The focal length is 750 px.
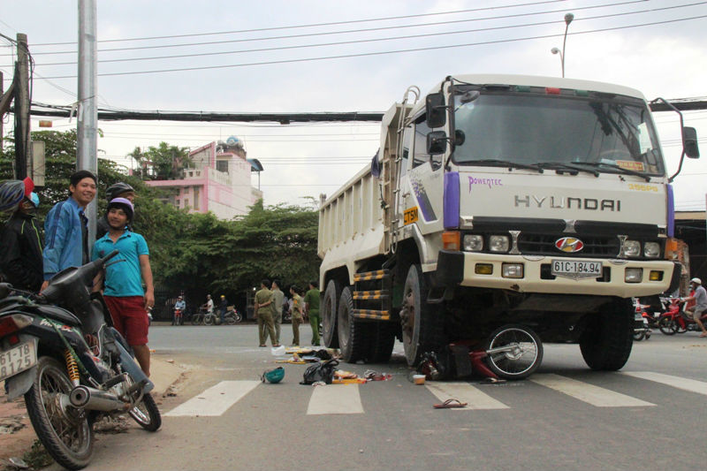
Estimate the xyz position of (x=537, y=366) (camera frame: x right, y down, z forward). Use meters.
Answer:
(2.01, 1.43, 8.16)

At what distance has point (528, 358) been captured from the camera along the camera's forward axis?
8234mm

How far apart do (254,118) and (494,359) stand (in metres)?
16.7

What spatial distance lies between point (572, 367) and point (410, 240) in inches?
118

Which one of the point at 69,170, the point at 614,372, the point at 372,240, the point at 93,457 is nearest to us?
the point at 93,457

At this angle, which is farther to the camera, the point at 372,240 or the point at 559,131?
the point at 372,240

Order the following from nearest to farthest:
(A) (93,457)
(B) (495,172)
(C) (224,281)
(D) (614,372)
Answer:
(A) (93,457) < (B) (495,172) < (D) (614,372) < (C) (224,281)

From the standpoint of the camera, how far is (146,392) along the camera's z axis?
523 centimetres

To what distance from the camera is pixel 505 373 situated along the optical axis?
8086mm

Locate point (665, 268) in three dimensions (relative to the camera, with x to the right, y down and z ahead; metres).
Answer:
(3.25, 0.34, 7.76)

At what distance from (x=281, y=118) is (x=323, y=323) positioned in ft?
33.8

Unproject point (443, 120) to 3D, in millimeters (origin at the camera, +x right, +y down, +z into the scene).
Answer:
(913, -1169, 7598)

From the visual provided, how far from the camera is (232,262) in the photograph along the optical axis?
42938 mm

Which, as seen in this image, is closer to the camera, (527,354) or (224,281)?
(527,354)

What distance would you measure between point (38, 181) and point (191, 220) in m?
31.2

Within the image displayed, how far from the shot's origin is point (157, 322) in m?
45.4

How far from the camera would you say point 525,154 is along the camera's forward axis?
7719mm

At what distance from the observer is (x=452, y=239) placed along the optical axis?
7.37 m

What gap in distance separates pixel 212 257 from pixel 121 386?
39.2m

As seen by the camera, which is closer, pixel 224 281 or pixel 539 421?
pixel 539 421

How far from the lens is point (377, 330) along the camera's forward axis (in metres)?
11.3

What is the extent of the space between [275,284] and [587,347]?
10.5m

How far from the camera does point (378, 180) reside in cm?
1048
